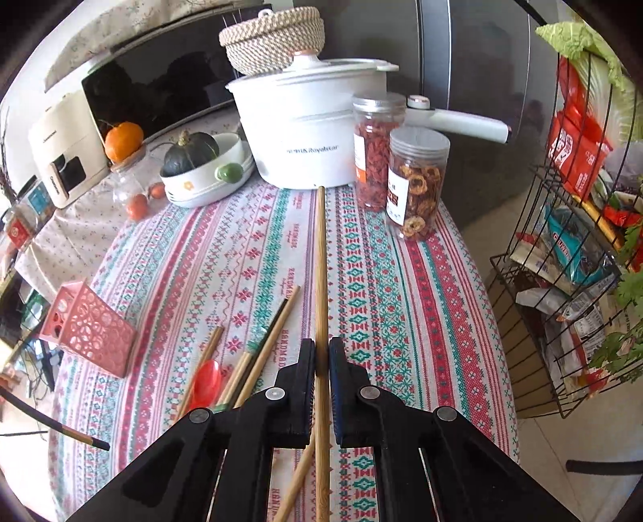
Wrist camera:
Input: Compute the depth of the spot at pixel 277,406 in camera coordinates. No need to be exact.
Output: 7 centimeters
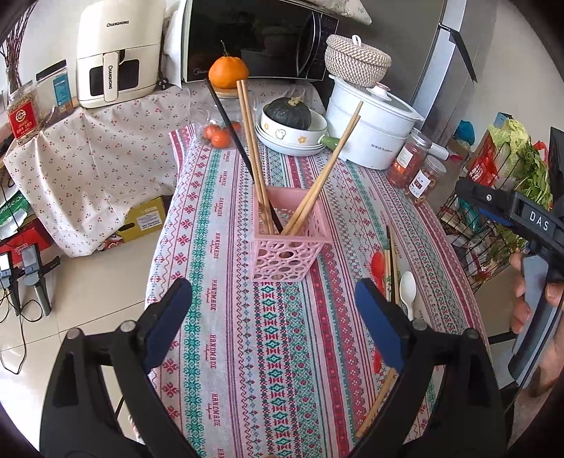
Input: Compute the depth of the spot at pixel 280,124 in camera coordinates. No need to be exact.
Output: 39 centimeters
